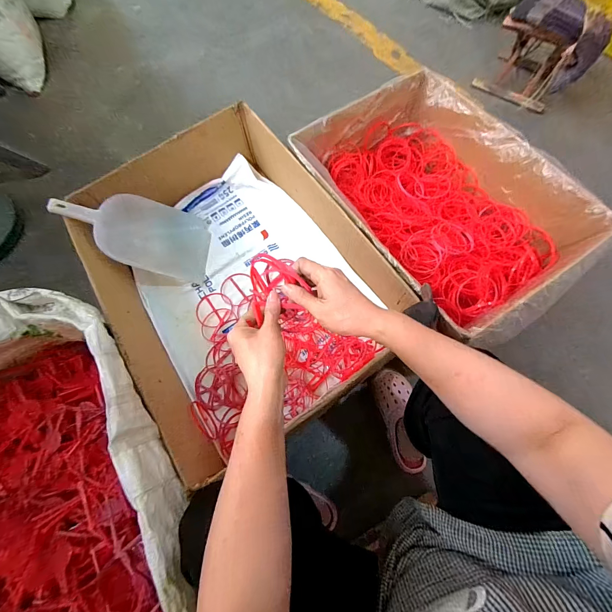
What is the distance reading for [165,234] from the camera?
764 mm

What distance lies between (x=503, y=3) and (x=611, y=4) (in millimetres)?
370

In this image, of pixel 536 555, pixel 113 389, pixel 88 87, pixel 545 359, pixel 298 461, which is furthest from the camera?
pixel 88 87

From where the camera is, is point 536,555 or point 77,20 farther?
point 77,20

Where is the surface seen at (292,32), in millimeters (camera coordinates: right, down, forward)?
(-60, -1234, 1372)

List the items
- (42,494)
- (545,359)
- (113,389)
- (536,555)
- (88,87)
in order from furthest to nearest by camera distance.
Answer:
1. (88,87)
2. (545,359)
3. (42,494)
4. (113,389)
5. (536,555)

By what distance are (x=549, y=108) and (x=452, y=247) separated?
0.925 meters

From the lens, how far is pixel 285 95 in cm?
119.2

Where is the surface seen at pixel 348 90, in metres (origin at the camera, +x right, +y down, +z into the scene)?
(0.174, -0.885, 1.248)

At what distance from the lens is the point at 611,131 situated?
109.9cm

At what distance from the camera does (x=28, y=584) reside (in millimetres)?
487

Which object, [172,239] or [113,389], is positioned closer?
[113,389]

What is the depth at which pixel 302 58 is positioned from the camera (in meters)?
1.291

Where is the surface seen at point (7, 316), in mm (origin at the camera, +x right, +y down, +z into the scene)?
(-524, 19, 533)

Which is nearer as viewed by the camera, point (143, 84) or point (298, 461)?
point (298, 461)

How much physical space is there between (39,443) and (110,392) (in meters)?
0.278

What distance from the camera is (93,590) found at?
0.480 metres

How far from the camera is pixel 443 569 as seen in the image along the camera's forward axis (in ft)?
1.213

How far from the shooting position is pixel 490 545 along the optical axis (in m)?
0.360

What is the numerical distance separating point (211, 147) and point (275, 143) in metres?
0.183

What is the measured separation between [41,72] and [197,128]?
3.592 feet

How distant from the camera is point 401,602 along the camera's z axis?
0.357 m

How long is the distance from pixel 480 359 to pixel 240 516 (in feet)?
0.950
